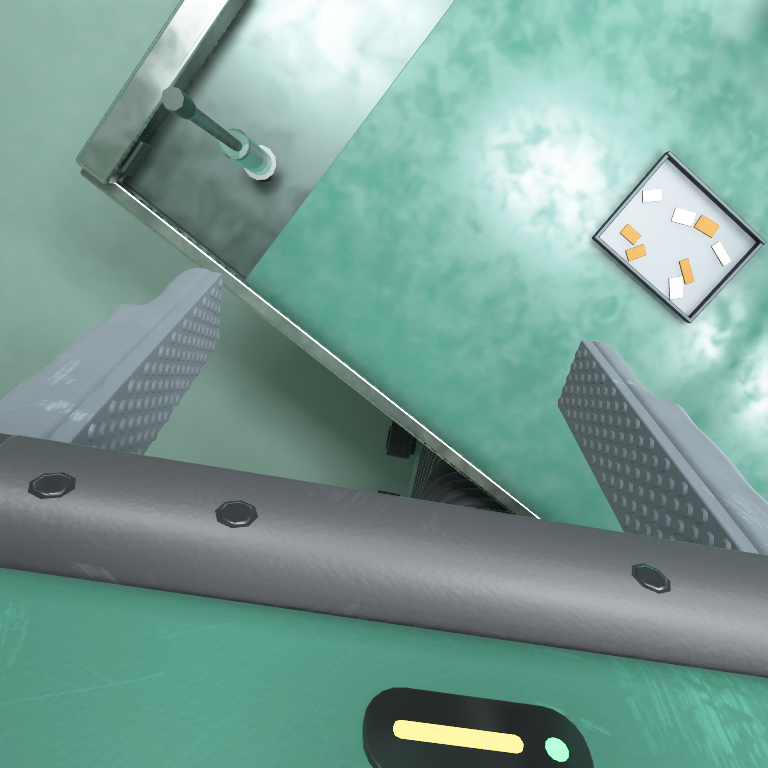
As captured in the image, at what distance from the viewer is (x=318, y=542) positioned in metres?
0.067

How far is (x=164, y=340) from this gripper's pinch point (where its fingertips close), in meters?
0.076

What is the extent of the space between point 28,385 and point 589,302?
82.0 centimetres

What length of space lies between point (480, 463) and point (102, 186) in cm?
65.1

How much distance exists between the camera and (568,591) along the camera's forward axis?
6.7 centimetres

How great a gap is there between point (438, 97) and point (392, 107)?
6.2 centimetres

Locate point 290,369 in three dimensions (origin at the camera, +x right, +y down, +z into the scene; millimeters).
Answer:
(-273, -42, 1724)

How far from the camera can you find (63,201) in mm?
1627

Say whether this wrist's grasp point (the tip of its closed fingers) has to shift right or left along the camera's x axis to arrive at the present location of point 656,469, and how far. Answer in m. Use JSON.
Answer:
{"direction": "right", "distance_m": 0.055}

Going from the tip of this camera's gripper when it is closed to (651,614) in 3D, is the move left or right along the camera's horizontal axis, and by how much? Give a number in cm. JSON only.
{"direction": "right", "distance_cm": 2.6}

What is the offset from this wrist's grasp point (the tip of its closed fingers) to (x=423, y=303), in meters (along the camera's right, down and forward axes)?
(0.051, -0.101, 0.650)

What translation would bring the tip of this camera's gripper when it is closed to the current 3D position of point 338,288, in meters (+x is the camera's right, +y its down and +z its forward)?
(-0.069, -0.121, 0.646)

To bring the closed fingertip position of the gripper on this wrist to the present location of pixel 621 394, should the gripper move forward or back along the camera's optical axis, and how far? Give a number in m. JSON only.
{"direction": "back", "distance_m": 0.033}

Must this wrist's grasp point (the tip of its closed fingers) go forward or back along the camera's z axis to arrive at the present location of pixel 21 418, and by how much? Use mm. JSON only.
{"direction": "back", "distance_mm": 92}

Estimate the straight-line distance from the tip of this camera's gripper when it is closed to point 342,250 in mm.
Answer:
660

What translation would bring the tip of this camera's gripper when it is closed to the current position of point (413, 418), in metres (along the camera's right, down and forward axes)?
(0.038, 0.063, 0.663)

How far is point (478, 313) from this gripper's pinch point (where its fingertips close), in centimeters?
67.1

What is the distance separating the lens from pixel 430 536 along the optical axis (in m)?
0.071

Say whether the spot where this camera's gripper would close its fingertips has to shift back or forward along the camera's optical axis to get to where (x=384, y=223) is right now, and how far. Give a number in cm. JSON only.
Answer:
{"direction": "forward", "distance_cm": 62.7}

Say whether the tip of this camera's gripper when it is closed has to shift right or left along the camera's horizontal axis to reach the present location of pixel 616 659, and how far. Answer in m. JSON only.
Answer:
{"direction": "right", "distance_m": 0.019}
